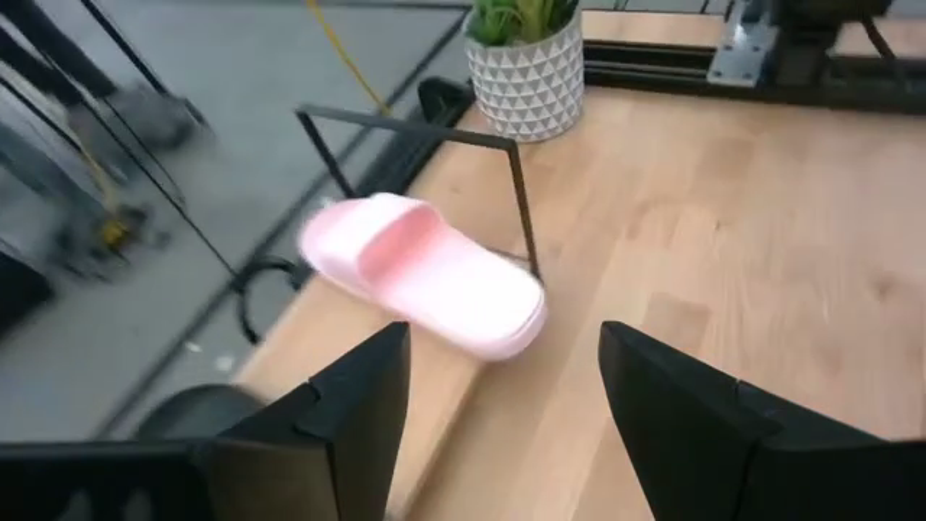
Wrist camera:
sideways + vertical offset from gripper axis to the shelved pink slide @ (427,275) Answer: 4.4 cm to the left and 8.7 cm down
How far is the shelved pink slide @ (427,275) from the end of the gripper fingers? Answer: 28.6 cm
